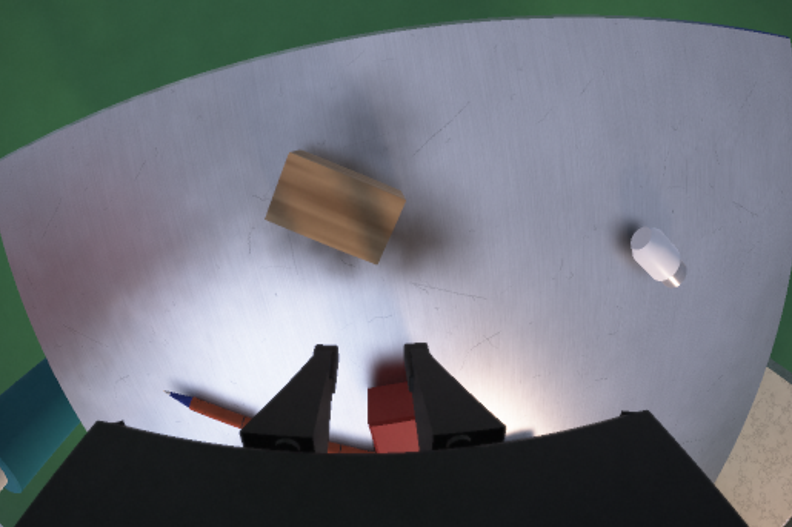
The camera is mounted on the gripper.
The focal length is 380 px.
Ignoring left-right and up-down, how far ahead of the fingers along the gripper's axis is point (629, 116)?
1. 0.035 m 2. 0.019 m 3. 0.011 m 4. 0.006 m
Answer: 1. 0.035 m
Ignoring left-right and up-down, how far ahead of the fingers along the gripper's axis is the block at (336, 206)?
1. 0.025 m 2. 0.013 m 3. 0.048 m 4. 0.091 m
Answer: 2. 0.013 m
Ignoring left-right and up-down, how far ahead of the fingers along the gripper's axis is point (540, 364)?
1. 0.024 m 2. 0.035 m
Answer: 2. 0.035 m
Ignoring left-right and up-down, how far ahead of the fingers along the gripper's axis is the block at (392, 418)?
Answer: 0.009 m
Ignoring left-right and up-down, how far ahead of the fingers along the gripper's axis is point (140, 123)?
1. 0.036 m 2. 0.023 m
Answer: 1. 0.036 m
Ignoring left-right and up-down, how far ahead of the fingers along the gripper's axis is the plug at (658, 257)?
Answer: 0.016 m
